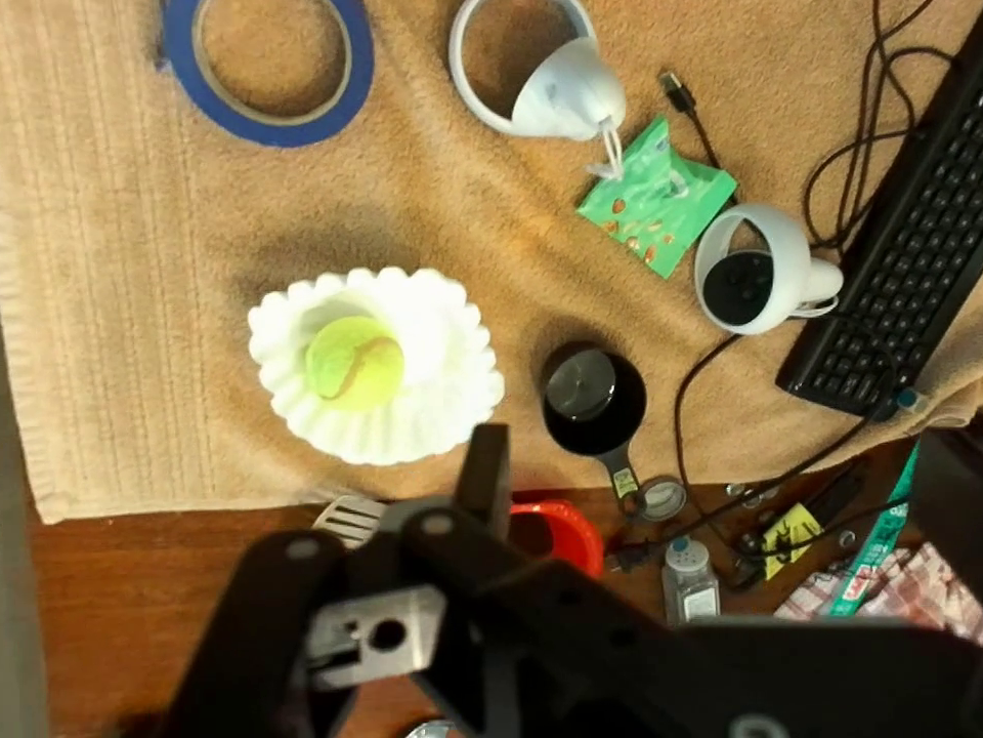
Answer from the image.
Out of the white fluted bowl and the tan towel located at column 157, row 218, the one further from the camera is the white fluted bowl.
The real width of the yellow-green tennis ball is roughly 6.0 centimeters.
From the camera's viewpoint, the closer of the black measuring cup and the yellow-green tennis ball is the yellow-green tennis ball.
The physical width of the white fluted bowl comes out to 14.6 centimeters.
The direct distance between the black measuring cup located at column 594, row 387 and the white fluted bowl located at column 412, row 428 works out to 14.9 centimeters.
